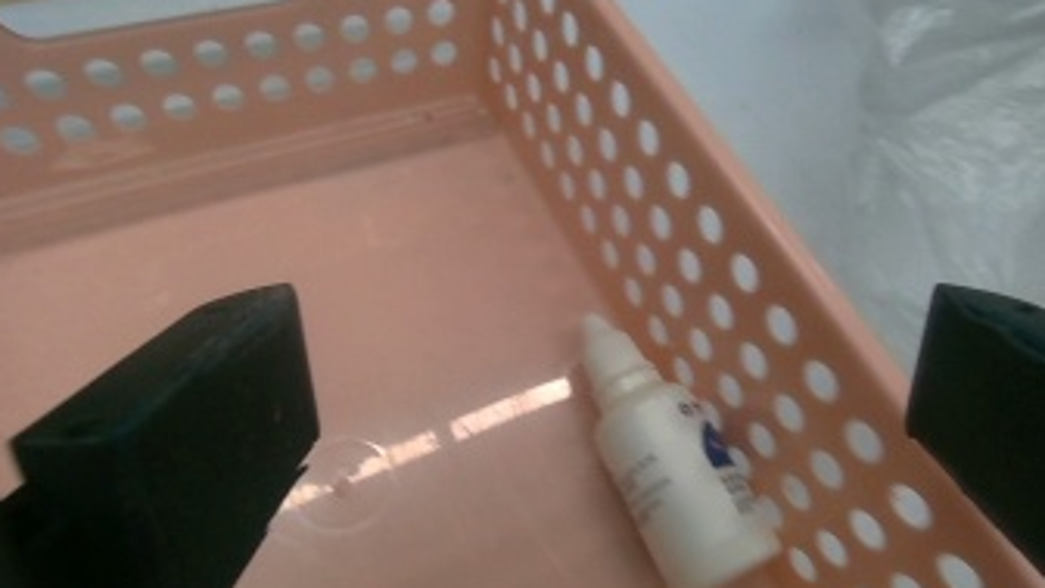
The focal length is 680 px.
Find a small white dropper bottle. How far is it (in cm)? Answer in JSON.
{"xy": [667, 465], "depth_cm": 17.1}
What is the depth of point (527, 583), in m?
0.181
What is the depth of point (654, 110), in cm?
16.5
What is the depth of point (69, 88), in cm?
19.8
